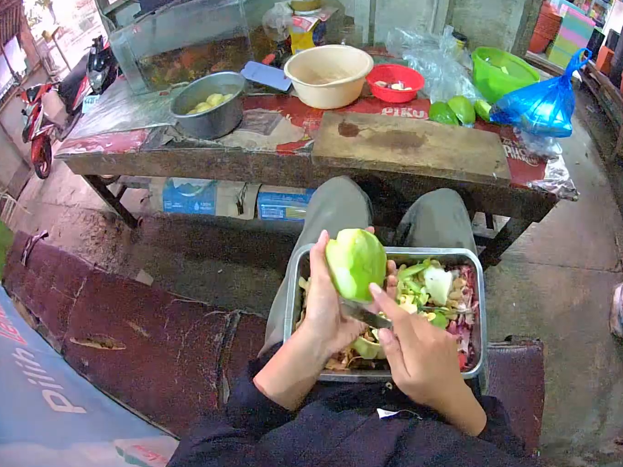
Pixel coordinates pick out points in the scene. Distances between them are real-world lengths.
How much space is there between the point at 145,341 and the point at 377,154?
0.76 meters

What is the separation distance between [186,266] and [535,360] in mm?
1290

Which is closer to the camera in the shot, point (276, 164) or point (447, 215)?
point (447, 215)

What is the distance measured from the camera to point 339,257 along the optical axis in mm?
313

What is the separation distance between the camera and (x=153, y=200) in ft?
4.13

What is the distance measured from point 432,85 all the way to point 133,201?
163.6 cm

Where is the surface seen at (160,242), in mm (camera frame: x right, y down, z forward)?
(-764, 43, 1272)

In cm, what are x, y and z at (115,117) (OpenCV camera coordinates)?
(-76.5, -42.8, 81.6)

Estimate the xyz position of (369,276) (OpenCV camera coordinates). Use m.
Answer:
(0.063, 0.048, 0.304)

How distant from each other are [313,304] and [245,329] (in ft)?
1.35

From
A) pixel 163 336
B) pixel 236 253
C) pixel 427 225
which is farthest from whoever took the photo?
pixel 236 253

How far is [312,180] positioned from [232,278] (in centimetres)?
55.7

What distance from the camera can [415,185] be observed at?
24.34 inches

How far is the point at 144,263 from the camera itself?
50.59 inches

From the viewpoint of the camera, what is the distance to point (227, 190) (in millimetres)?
1094

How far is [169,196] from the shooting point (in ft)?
3.93

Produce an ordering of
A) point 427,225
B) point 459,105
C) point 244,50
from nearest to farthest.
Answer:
point 427,225 < point 459,105 < point 244,50

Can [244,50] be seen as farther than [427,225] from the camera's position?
Yes

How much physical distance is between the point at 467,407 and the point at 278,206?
91.9cm

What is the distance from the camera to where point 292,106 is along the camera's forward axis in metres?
0.68

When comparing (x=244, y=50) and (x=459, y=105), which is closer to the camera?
(x=459, y=105)

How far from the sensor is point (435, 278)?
0.41m

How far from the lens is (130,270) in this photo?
4.237ft
